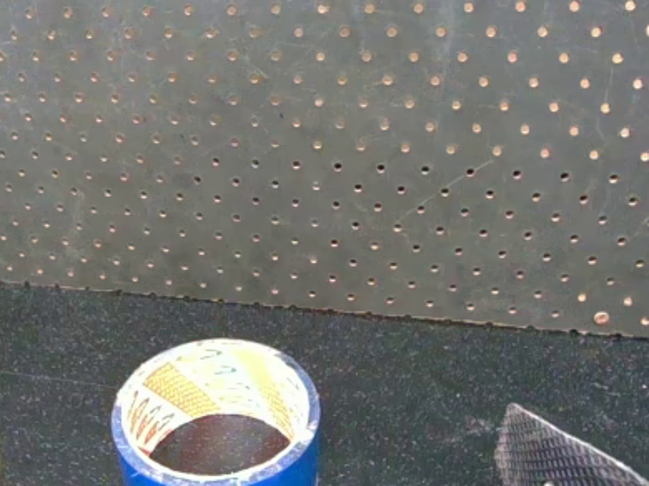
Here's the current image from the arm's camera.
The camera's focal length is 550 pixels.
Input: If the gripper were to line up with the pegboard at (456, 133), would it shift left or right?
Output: Right.
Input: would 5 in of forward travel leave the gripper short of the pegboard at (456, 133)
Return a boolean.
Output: True
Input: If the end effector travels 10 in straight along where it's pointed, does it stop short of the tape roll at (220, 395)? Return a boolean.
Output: False
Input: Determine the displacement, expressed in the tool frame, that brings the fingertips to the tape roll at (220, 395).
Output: Left by 0.7 in, down by 5.4 in, forward by 5.9 in.
